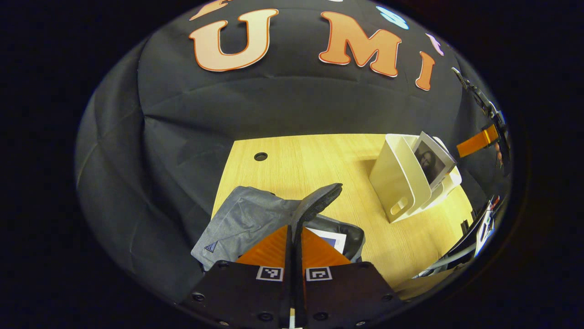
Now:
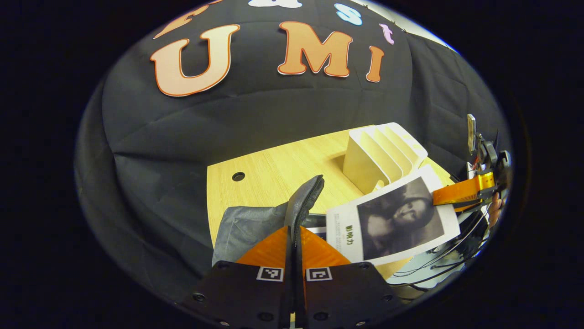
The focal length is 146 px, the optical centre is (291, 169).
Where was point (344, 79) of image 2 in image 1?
[391, 79]
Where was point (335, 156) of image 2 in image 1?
[366, 159]
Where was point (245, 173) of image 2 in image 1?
[268, 155]
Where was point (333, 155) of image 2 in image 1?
[364, 157]
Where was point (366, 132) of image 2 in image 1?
[404, 140]
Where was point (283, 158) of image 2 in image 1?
[311, 149]
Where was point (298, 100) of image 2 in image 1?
[340, 91]
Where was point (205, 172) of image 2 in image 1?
[230, 145]
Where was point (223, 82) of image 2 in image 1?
[261, 62]
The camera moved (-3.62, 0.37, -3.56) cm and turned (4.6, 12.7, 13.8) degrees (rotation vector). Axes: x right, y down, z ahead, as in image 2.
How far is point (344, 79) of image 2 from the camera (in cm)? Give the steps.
Match in image 1: (391, 79)
Lens distortion: too large to triangulate
Estimated depth ≈ 58.2 cm
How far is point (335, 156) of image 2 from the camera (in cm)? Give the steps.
Match in image 1: (366, 159)
Lens distortion: too large to triangulate
Estimated depth ≈ 69.1 cm
